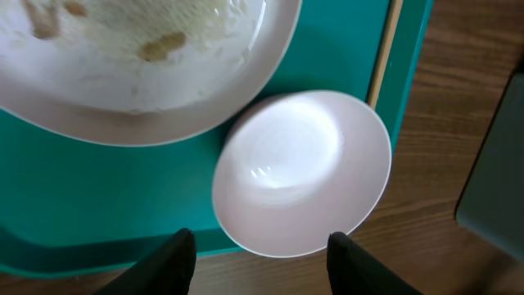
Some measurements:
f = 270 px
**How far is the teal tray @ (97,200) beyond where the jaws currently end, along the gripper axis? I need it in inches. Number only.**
3.3

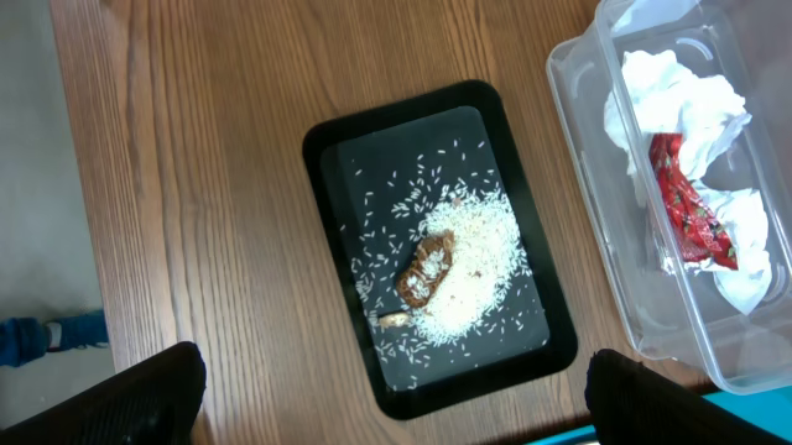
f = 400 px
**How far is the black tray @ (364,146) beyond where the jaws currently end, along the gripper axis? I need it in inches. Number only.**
12.5

